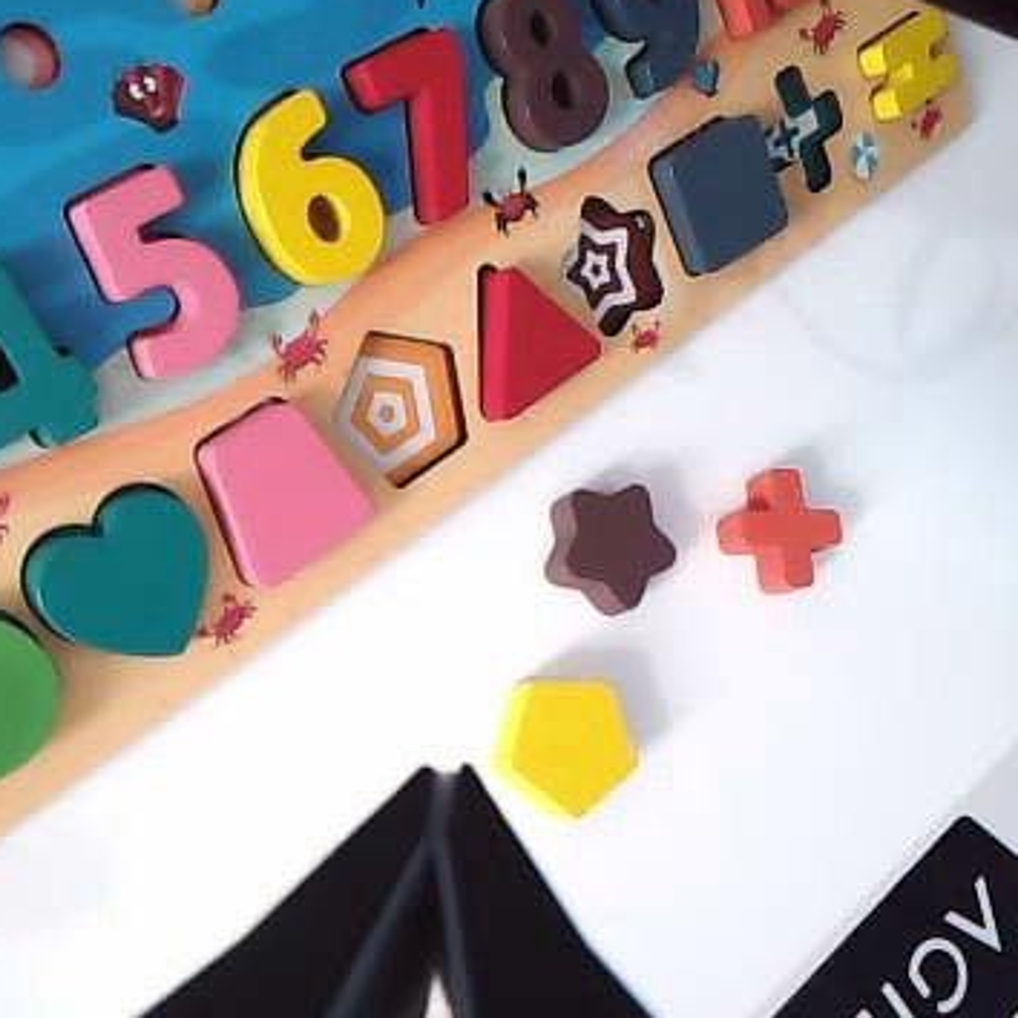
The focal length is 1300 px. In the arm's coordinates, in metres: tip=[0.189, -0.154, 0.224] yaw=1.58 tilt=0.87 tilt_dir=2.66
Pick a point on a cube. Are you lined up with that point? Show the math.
Cube: at (734, 196)
Going straight down, the gripper lands at: (149, 898)
Gap right in the image: about 0.137 m
Gap up in the image: about 0.186 m
Image right, in the arm's axes = (cos(yaw), sin(yaw)) = (cos(1.58), sin(1.58)) = (-0.009, 1.000)
Image up, in the arm's axes = (-sin(yaw), cos(yaw)) = (-1.000, -0.009)
Move = gap right * image right + gap up * image up = 0.137 * (-0.009, 1.000) + 0.186 * (-1.000, -0.009) = (-0.187, 0.135) m
Goal = tip + move = (0.189, -0.154) + (-0.187, 0.135) = (0.002, -0.019) m
Distance to move = sqrt((-0.187)^2 + 0.135^2) = 0.231 m
Lined up (within 0.02 m)? 0.231 >= 0.02, so no
